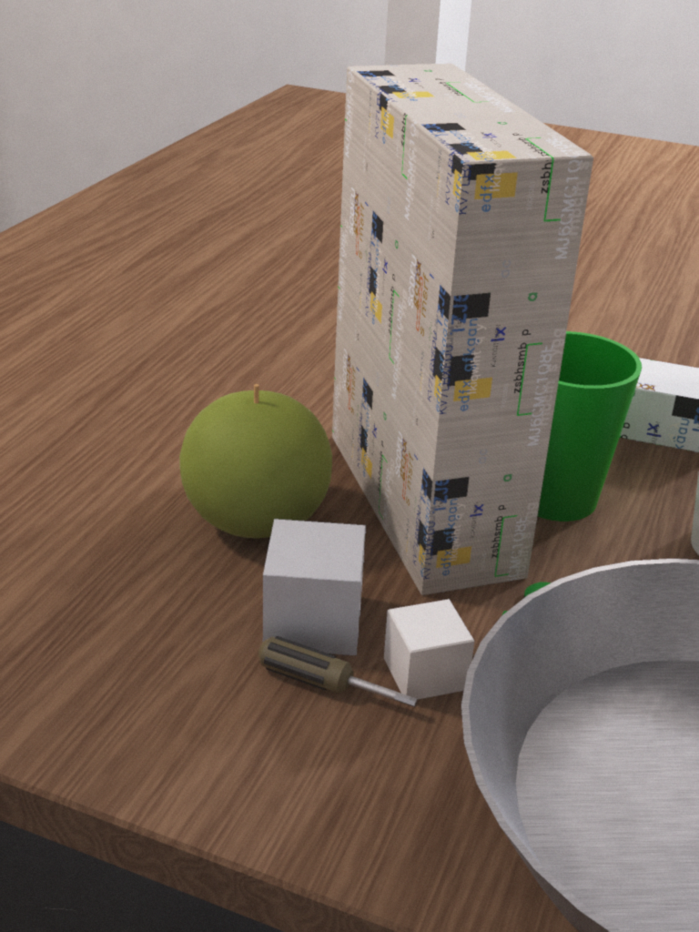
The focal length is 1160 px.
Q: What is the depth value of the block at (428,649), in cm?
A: 52 cm.
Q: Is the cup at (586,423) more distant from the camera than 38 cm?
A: Yes.
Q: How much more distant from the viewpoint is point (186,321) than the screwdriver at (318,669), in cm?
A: 34 cm.
